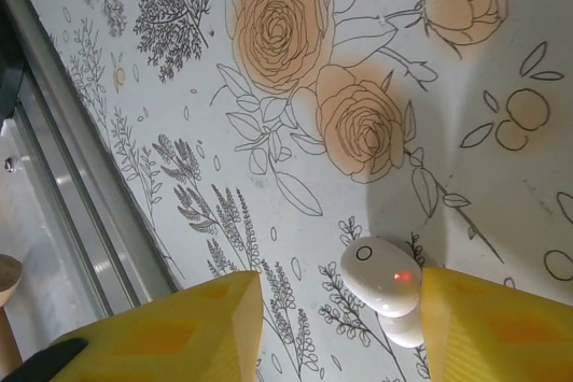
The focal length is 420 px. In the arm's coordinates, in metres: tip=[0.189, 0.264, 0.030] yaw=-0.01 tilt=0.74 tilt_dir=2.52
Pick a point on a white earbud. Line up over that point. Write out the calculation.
White earbud: at (381, 279)
Spot straight below the gripper: (364, 276)
Error right in the picture: about 0.004 m
Error up in the picture: about 0.000 m
Picture right, in the arm's axes = (cos(yaw), sin(yaw)) = (cos(-0.01), sin(-0.01)) = (1.000, -0.010)
Picture up, in the arm's axes = (-sin(yaw), cos(yaw)) = (0.010, 1.000)
Move = error right * picture right + error up * picture up = 0.004 * (1.000, -0.010) + 0.000 * (0.010, 1.000) = (0.004, 0.000) m
Goal = tip + move = (0.189, 0.264) + (0.004, 0.000) = (0.193, 0.264) m
Distance to move = sqrt(0.004^2 + 0.000^2) = 0.004 m
Lined up to begin with (within 0.02 m)? 0.004 < 0.02, so yes
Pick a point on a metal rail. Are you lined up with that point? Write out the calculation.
Metal rail: at (64, 196)
Spot straight below the gripper: (364, 276)
Error right in the picture: about -0.215 m
Error up in the picture: about -0.005 m (measured in the arm's xy plane; from this camera angle, the point appears above the landing spot)
Picture right, in the arm's axes = (cos(yaw), sin(yaw)) = (cos(-0.01), sin(-0.01)) = (1.000, -0.010)
Picture up, in the arm's axes = (-sin(yaw), cos(yaw)) = (0.010, 1.000)
Move = error right * picture right + error up * picture up = -0.215 * (1.000, -0.010) + (-0.005) * (0.010, 1.000) = (-0.215, -0.003) m
Goal = tip + move = (0.189, 0.264) + (-0.215, -0.003) = (-0.026, 0.261) m
Distance to move = sqrt((-0.215)^2 + (-0.003)^2) = 0.215 m
Lined up (within 0.02 m)? 0.215 >= 0.02, so no
